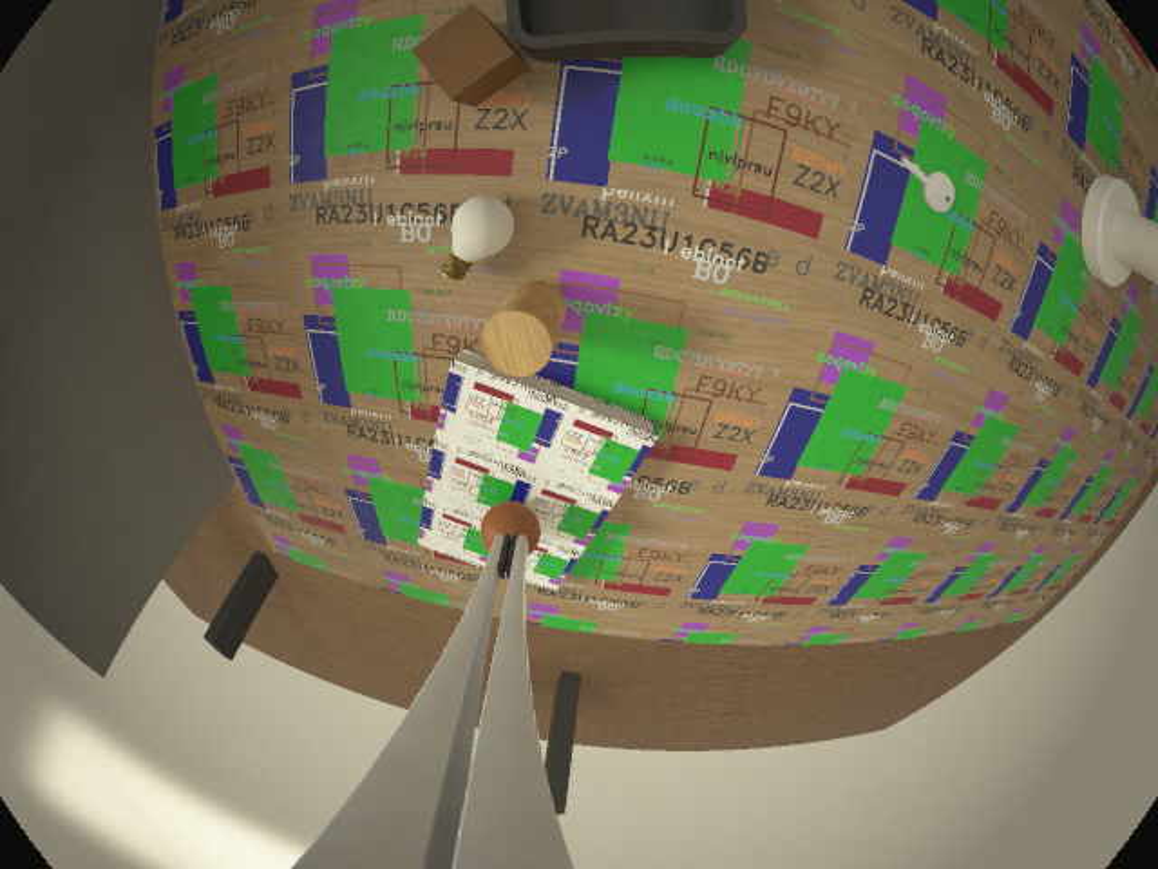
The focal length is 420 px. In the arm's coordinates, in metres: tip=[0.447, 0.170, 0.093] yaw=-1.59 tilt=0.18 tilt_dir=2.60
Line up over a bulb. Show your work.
Bulb: pixel (476, 234)
Where the gripper would land: (566, 346)
Error right in the picture ≈ -0.037 m
Error up in the picture ≈ 0.072 m
Picture right, in the arm's axes = (cos(yaw), sin(yaw)) = (cos(-1.59), sin(-1.59)) = (-0.019, -1.000)
Picture up, in the arm's axes = (-sin(yaw), cos(yaw)) = (1.000, -0.019)
Move = error right * picture right + error up * picture up = -0.037 * (-0.019, -1.000) + 0.072 * (1.000, -0.019) = (0.073, 0.036) m
Target = tip + move = (0.447, 0.170) + (0.073, 0.036) = (0.520, 0.206) m
Length of the move = sqrt(0.073^2 + 0.036^2) = 0.081 m
Lined up before moving (within 0.02 m)? 0.081 >= 0.02, so no
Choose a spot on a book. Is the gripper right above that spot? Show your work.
Book: pixel (527, 464)
Where the gripper would land: (566, 346)
Error right in the picture ≈ -0.025 m
Error up in the picture ≈ -0.079 m
Picture right, in the arm's axes = (cos(yaw), sin(yaw)) = (cos(-1.59), sin(-1.59)) = (-0.019, -1.000)
Picture up, in the arm's axes = (-sin(yaw), cos(yaw)) = (1.000, -0.019)
Move = error right * picture right + error up * picture up = -0.025 * (-0.019, -1.000) + (-0.079) * (1.000, -0.019) = (-0.079, 0.027) m
Target = tip + move = (0.447, 0.170) + (-0.079, 0.027) = (0.368, 0.197) m
Length of the move = sqrt((-0.079)^2 + 0.027^2) = 0.083 m
Lined up (within 0.02 m)? 0.083 >= 0.02, so no
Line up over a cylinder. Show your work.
Cylinder: pixel (523, 328)
Where the gripper would land: (566, 346)
Error right in the picture ≈ -0.013 m
Error up in the picture ≈ 0.032 m
Picture right, in the arm's axes = (cos(yaw), sin(yaw)) = (cos(-1.59), sin(-1.59)) = (-0.019, -1.000)
Picture up, in the arm's axes = (-sin(yaw), cos(yaw)) = (1.000, -0.019)
Move = error right * picture right + error up * picture up = -0.013 * (-0.019, -1.000) + 0.032 * (1.000, -0.019) = (0.032, 0.012) m
Target = tip + move = (0.447, 0.170) + (0.032, 0.012) = (0.479, 0.182) m
Length of the move = sqrt(0.032^2 + 0.012^2) = 0.034 m
Lined up before moving (within 0.02 m)? 0.034 >= 0.02, so no
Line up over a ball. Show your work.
Ball: pixel (511, 524)
Where the gripper would land: (566, 346)
Error right in the picture ≈ -0.033 m
Error up in the picture ≈ -0.105 m
Picture right, in the arm's axes = (cos(yaw), sin(yaw)) = (cos(-1.59), sin(-1.59)) = (-0.019, -1.000)
Picture up, in the arm's axes = (-sin(yaw), cos(yaw)) = (1.000, -0.019)
Move = error right * picture right + error up * picture up = -0.033 * (-0.019, -1.000) + (-0.105) * (1.000, -0.019) = (-0.104, 0.035) m
Target = tip + move = (0.447, 0.170) + (-0.104, 0.035) = (0.343, 0.205) m
Length of the move = sqrt((-0.104)^2 + 0.035^2) = 0.110 m
Lined up before moving (within 0.02 m)? 0.110 >= 0.02, so no
